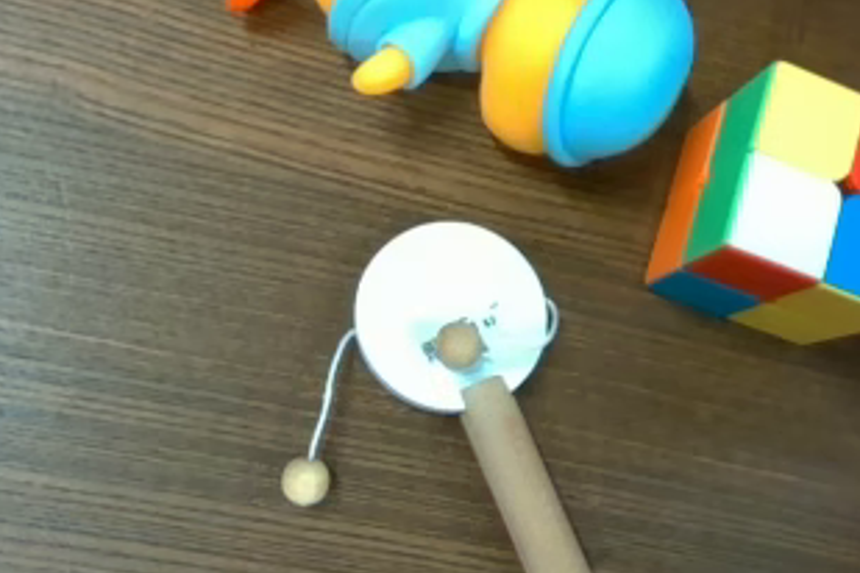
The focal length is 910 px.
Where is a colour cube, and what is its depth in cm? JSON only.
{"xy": [794, 243], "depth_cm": 20.8}
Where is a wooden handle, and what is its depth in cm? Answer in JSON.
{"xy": [521, 488], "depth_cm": 22.2}
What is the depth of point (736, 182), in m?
0.211
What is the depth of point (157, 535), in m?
0.224
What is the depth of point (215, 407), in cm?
23.2
